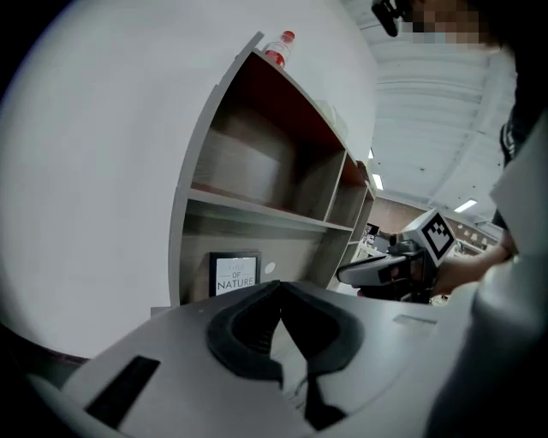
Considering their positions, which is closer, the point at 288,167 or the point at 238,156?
the point at 238,156

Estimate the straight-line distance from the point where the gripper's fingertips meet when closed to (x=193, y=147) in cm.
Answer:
16.2

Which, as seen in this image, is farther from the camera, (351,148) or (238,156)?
(351,148)

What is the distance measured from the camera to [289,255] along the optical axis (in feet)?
1.694

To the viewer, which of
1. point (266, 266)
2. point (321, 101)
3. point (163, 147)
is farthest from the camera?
point (266, 266)

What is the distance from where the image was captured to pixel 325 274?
608 millimetres

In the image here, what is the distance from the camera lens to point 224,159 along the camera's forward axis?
25.5cm

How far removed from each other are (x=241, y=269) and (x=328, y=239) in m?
0.455

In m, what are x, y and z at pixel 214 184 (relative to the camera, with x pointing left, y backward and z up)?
(0.131, -0.258, 0.074)

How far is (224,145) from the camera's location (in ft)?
0.802

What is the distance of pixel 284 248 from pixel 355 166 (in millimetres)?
382

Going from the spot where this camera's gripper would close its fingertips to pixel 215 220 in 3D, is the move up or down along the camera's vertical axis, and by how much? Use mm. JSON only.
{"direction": "up", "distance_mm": 49}

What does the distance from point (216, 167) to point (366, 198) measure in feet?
2.724

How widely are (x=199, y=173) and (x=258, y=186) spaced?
145mm

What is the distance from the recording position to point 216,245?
11.98 inches

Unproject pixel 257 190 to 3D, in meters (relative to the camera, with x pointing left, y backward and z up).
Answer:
(0.047, -0.329, 0.074)

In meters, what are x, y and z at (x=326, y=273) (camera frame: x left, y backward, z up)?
(-0.260, -0.605, -0.280)

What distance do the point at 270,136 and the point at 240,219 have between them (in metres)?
0.228

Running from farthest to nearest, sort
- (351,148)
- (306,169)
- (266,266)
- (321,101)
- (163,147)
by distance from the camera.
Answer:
(351,148) > (266,266) > (306,169) > (321,101) > (163,147)

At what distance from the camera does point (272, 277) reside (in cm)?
49.4

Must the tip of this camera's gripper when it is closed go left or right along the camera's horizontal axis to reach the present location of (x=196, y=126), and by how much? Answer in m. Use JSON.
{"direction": "left", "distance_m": 0.094}

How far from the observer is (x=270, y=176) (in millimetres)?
340

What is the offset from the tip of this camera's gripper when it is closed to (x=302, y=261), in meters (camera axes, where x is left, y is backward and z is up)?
(-0.124, -0.494, -0.156)

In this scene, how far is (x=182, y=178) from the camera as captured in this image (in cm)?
11.9

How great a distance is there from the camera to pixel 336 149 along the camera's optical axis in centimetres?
30.9

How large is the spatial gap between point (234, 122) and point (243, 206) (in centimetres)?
21.0

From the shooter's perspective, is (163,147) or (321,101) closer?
(163,147)
